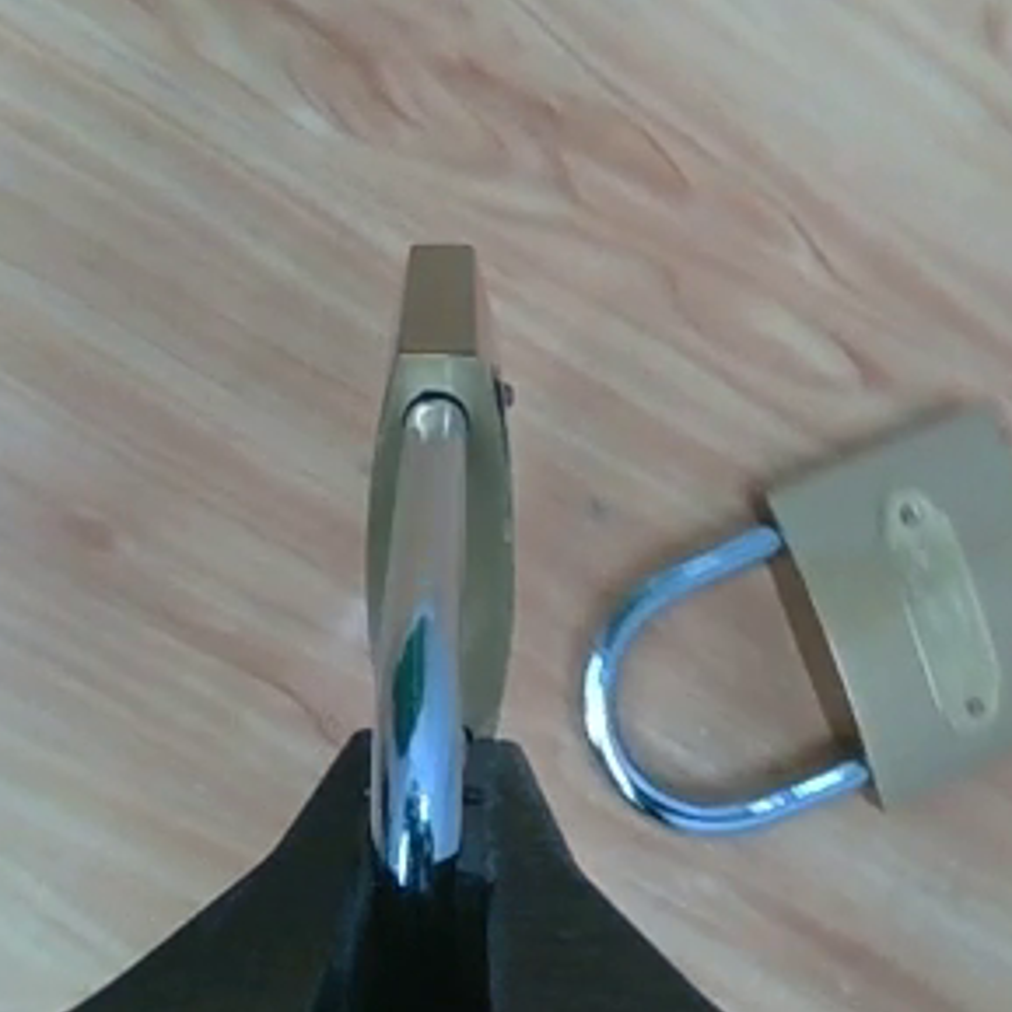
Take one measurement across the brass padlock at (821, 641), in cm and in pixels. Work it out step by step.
Physical size ≈ 6.0 cm
Opposite edges: (768, 523), (895, 804)
Size in the image = √((895 − 768)² + (804 − 523)²) = 308 px
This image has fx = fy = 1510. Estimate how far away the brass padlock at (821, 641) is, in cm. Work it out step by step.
Depth = focal length × physical size / size in the image = 1510 × 6.0 / 308 = 29.4 cm
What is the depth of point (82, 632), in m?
0.280
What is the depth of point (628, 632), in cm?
28.8
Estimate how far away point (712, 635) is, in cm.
30.2
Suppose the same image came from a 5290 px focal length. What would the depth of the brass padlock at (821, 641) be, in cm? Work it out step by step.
Depth = focal length × physical size / size in the image = 5290 × 6.0 / 308 = 103.1 cm
